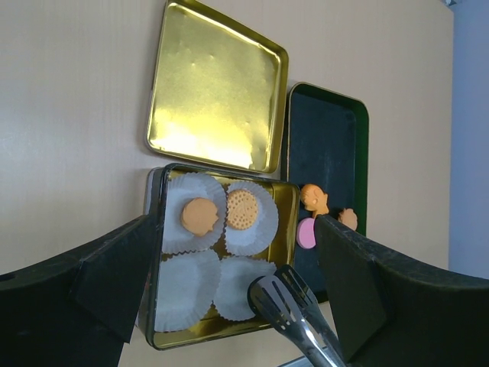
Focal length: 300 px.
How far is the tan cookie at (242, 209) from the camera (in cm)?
36.9
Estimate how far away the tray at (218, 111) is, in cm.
36.4
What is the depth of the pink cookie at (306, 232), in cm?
43.4
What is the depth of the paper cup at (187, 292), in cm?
31.6
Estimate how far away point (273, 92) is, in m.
0.408
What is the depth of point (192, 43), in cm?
34.0
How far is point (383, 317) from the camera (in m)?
0.077
